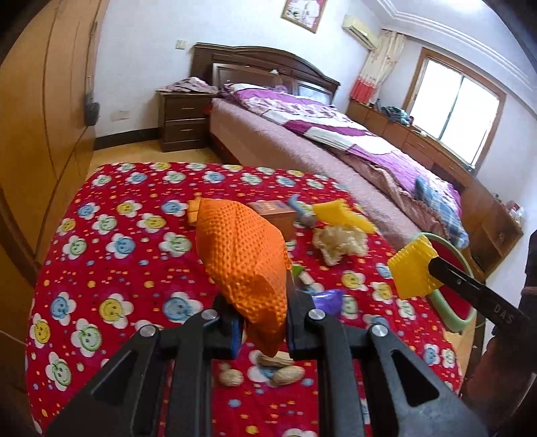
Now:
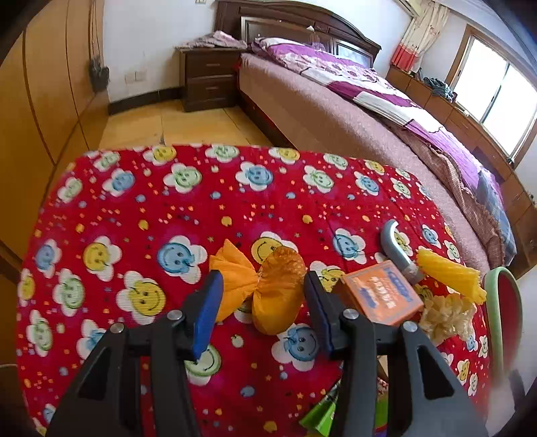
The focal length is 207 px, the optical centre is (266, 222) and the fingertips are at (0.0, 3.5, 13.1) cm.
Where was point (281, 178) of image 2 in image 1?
[228, 178]
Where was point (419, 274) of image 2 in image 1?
[312, 218]
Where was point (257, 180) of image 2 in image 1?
[215, 178]
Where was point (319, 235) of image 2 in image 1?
[247, 201]
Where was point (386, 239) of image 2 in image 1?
[290, 203]
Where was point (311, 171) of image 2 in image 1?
[247, 175]
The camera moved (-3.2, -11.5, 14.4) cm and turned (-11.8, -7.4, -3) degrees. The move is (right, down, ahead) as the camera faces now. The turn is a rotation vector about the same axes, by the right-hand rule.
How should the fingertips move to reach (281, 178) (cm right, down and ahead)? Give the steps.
Match in image 1: (228, 178)
Lens distortion: small
With the camera's turn undone = (228, 178) rotated by (11.8, 7.4, 3) degrees = (257, 130)
Disparity in y = 130 − 178 = -48 px
Pixels from centre = 130 − 222 = -92 px
Depth = (focal length × move down − pixels from centre × move ahead) ÷ disparity = (207 × (-11.5) − (-92) × 14.4) ÷ (-48) = (-2380.5 − (-1324.8)) ÷ (-48) = -1055.7 ÷ (-48) = 22.0 cm
Right of the camera = (x − centre x) × depth ÷ focal length = (281 − 266) × 22.0 ÷ 207 = 1.6 cm
Down from the camera = (y − centre y) × depth ÷ focal length = (178 − 222) × 22.0 ÷ 207 = -4.7 cm
Offset = (right, down, depth) − fingertips = (1.6, -4.7, 22.0) − (0.0, 3.5, 13.1) = (1.6, -8.2, 8.9) cm
Between the fingers? no
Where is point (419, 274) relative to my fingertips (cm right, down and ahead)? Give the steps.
Match in image 1: (312, 218)
Lens distortion: too large to triangulate
Depth ≈ 15.3 cm
Right of the camera ≈ 14.6 cm
Down from the camera ≈ 5.0 cm
Offset = (right, down, depth) − fingertips = (14.6, 5.0, 15.3) − (0.0, 3.5, 13.1) = (14.6, 1.5, 2.2) cm
Between the fingers? no
